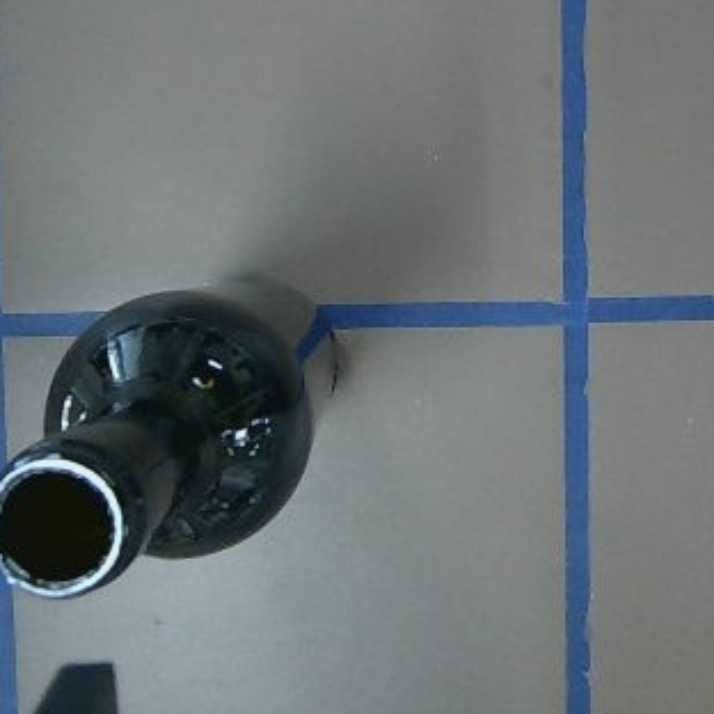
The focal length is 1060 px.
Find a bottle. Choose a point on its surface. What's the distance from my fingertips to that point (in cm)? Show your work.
Where the fingertips would meet: pixel (435, 681), depth: about 16.0 cm
Bottle: pixel (179, 403), depth: about 25.8 cm
Forward = object depth - fingertip depth = 25.8 - 16.0 = 9.8 cm
Right of the fingertips: about -5.6 cm
Down from the fingertips: about -3.1 cm
Total distance = sqrt(forward^2 + right^2 + down^2) = sqrt(9.8^2 + (-5.6)^2 + (-3.1)^2) = 11.7 cm
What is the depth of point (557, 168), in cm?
42.3
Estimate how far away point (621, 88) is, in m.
0.419
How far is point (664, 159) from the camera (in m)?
0.420
